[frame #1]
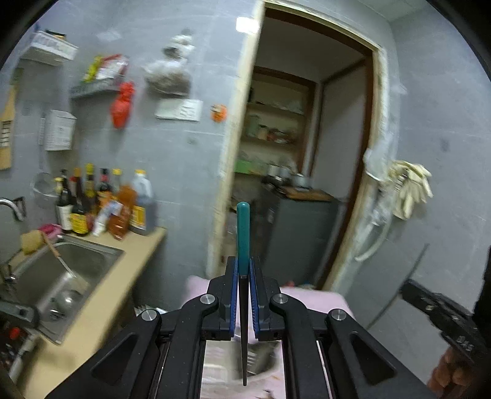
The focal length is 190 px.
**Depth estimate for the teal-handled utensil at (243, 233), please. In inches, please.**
about 4.3 in

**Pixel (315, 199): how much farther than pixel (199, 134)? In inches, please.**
about 20.7 in

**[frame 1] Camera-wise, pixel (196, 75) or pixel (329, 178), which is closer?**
pixel (196, 75)

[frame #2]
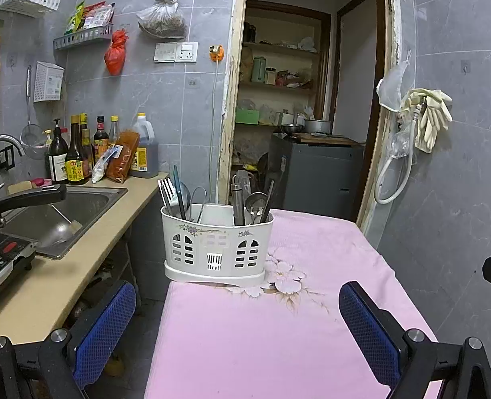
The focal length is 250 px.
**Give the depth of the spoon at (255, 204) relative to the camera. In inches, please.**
about 16.2 in

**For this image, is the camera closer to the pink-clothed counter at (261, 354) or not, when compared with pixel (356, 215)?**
yes

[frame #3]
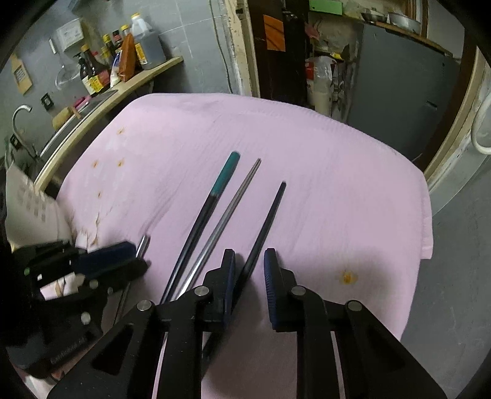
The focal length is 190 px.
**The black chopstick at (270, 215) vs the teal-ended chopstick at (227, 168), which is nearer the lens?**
the black chopstick

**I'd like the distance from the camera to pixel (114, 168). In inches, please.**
about 7.5 in

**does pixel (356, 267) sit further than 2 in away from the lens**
yes

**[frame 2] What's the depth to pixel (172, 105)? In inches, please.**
about 34.9 in

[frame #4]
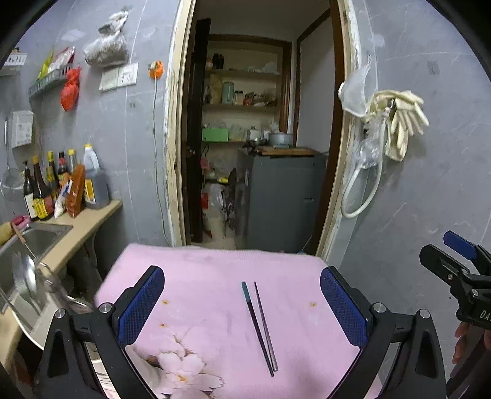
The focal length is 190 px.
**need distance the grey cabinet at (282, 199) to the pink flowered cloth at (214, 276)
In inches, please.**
about 33.6 in

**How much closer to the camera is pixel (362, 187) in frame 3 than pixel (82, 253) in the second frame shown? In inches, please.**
11.1 in

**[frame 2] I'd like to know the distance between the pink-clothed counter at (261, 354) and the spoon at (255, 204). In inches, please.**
about 9.3 in

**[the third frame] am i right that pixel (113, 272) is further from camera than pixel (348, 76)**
no

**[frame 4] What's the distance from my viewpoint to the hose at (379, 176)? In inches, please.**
about 22.6 in

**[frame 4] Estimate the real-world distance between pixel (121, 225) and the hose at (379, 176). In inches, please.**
about 42.0 in

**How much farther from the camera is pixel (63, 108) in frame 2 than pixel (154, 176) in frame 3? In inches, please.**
25.0 in

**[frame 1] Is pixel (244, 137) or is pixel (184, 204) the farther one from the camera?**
pixel (244, 137)

